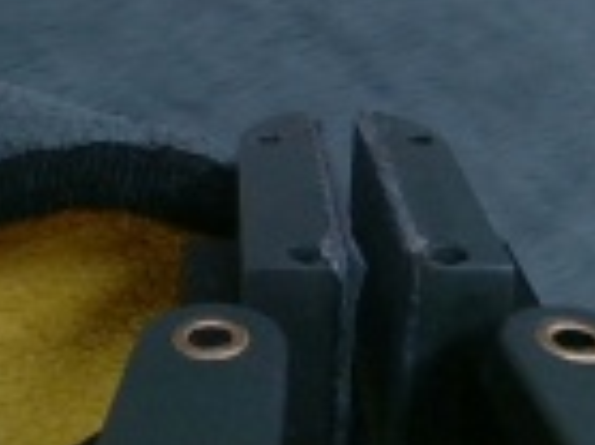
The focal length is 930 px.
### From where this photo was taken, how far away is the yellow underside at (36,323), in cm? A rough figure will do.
14 cm

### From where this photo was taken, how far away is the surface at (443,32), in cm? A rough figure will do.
23 cm

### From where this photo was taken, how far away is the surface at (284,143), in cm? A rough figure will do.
10 cm

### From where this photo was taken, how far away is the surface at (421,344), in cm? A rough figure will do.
8 cm

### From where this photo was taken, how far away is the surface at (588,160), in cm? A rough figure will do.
22 cm

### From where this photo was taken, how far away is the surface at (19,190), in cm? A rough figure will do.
13 cm

